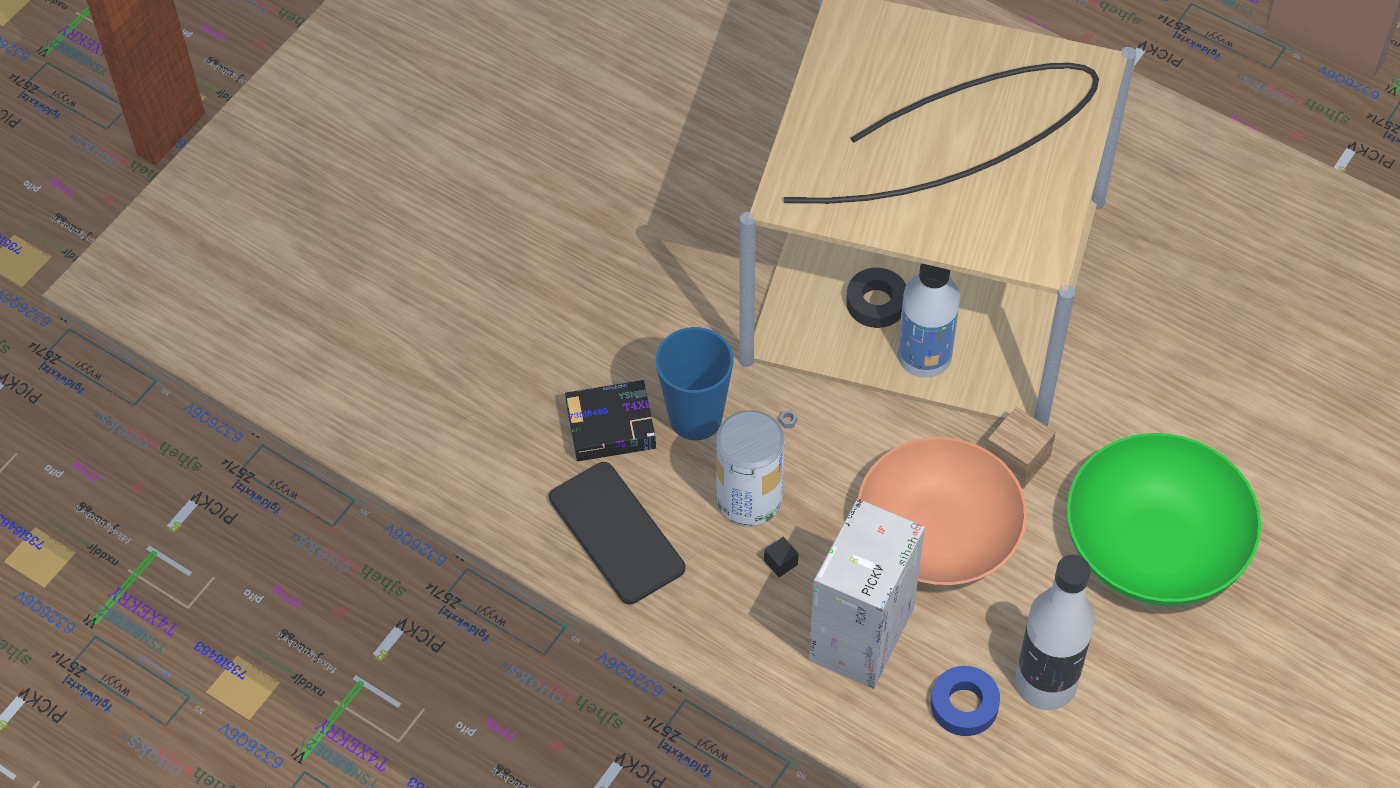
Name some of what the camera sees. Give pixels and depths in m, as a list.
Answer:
- cube [781, 557]: 2.488 m
- bottle [928, 322]: 2.527 m

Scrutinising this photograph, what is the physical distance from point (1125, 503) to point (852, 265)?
0.393 m

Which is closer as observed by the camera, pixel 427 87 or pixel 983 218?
pixel 983 218

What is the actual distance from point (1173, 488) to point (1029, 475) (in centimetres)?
14.5

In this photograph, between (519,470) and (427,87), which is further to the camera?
(427,87)

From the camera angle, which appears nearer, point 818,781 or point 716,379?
point 716,379

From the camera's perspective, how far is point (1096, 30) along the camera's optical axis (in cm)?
387.6

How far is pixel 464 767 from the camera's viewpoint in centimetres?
324.3

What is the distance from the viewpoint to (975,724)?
94.35 inches

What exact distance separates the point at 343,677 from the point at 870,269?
1.044m

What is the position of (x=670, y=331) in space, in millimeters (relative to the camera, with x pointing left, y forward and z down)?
(31, 2658, -66)

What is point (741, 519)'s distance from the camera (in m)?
2.520

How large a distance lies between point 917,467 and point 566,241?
467mm

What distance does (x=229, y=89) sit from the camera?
3832 millimetres

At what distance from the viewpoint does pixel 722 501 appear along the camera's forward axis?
2516 millimetres

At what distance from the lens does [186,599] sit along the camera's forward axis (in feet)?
11.071

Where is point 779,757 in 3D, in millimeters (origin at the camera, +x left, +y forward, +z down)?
(-102, 3245, 467)

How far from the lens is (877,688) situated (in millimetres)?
2438
